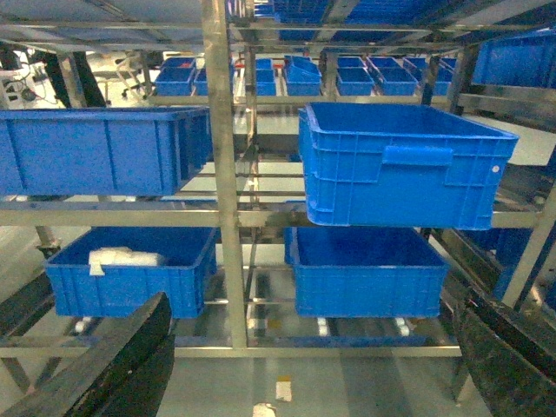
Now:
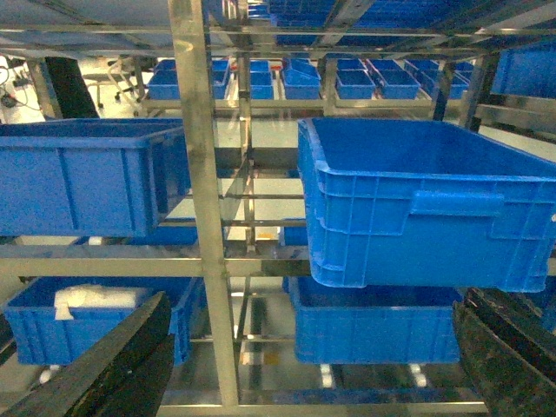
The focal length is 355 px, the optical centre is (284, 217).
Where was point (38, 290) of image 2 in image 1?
[75, 250]
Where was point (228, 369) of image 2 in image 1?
[239, 313]
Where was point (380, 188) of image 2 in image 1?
[359, 144]
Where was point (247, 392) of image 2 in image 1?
[253, 338]
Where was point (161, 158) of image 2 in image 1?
[184, 132]
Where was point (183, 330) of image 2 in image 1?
[198, 287]
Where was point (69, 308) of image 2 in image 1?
[101, 266]
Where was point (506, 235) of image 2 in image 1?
[458, 183]
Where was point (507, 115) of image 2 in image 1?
[487, 103]
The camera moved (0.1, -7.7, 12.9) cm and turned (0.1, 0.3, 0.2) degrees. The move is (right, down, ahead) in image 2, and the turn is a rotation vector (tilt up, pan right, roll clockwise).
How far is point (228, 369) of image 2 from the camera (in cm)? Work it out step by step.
In image 1: (239, 313)
Lens distortion: small
With the camera's turn undone = (239, 313) rotated by (-0.1, -0.3, -0.2) degrees = (237, 314)
Shift in y = 314 - 369 = -55 px
Pixels from centre = 314 - 217 = 97 px
Depth = (focal length * move down - pixels from centre * move ahead) / shift = (355 * (-7.7) - 97 * 12.9) / (-55) = (-2733.5 - 1251.3) / (-55) = -3984.8 / (-55) = 72.5 cm
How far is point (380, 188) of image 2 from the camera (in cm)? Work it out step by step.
In image 1: (359, 144)
Lens distortion: small
With the camera's turn undone = (359, 144) rotated by (-0.1, -0.3, -0.2) degrees = (357, 144)
Shift in y = 144 - 188 = -44 px
Pixels from centre = 144 - 217 = -73 px
Depth = (focal length * move down - pixels from centre * move ahead) / shift = (355 * (-7.7) - (-73) * 12.9) / (-44) = (-2733.5 - (-941.7)) / (-44) = -1791.8 / (-44) = 40.7 cm
